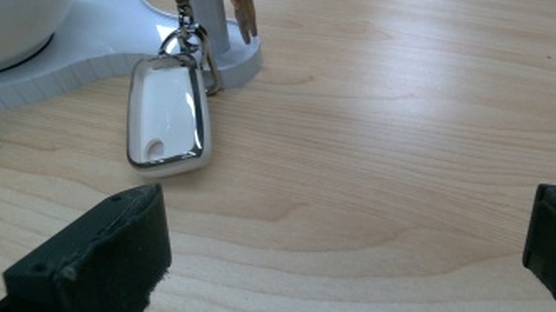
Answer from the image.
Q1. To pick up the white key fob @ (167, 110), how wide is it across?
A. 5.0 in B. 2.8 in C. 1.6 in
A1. C

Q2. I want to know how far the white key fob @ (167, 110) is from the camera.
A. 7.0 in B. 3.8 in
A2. A

